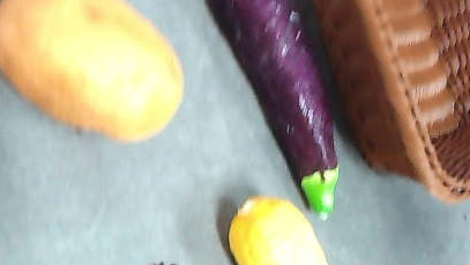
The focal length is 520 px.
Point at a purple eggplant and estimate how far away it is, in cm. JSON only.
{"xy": [256, 16], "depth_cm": 30.6}
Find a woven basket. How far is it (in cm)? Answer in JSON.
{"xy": [424, 42], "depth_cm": 44.7}
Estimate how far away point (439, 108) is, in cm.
44.2
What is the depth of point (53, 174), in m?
0.25
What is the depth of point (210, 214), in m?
0.30
